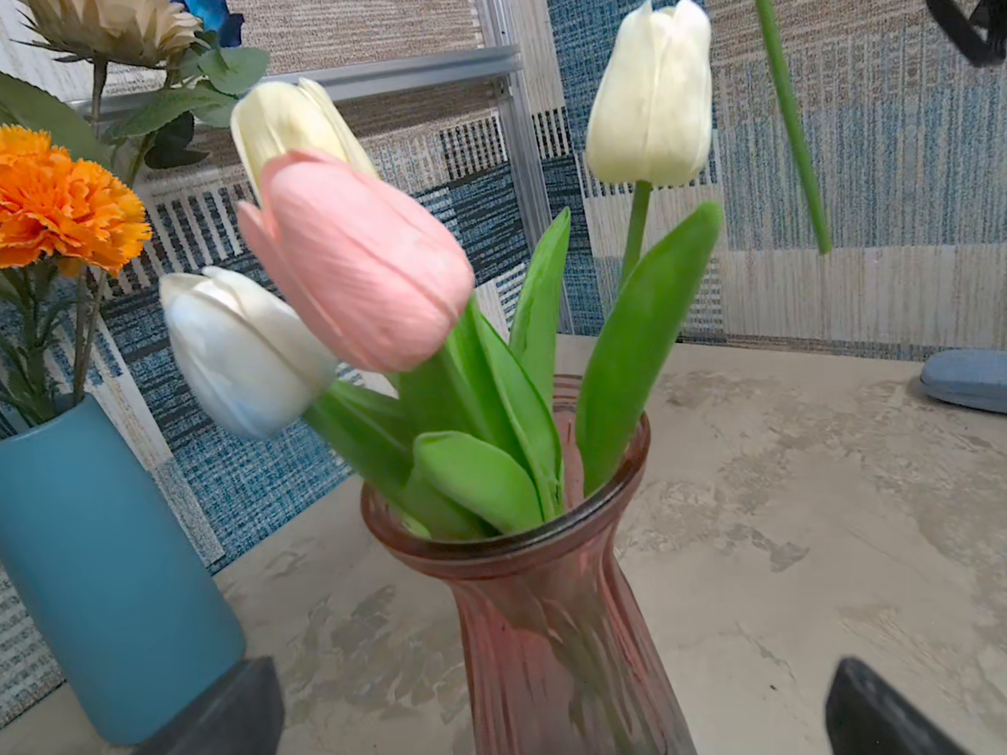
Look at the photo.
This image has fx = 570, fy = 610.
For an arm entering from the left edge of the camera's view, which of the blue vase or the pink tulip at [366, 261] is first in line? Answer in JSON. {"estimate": "the blue vase"}
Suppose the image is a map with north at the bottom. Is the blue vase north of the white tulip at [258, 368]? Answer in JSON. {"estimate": "yes"}
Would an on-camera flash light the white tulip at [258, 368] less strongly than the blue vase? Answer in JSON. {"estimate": "no"}
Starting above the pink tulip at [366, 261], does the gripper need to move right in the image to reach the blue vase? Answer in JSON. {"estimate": "no"}
